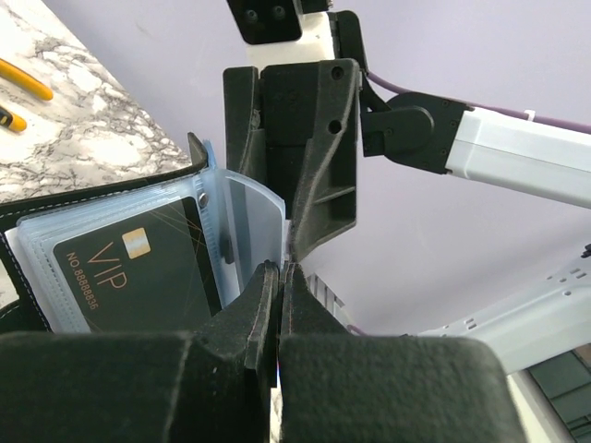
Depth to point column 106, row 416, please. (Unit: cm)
2.9 centimetres

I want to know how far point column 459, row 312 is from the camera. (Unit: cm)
69.6 centimetres

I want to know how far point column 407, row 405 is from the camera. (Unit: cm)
2.9 centimetres

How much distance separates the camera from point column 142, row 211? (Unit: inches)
5.9 inches

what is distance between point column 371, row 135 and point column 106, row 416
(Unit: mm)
280 millimetres

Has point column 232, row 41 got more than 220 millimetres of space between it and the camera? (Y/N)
Y

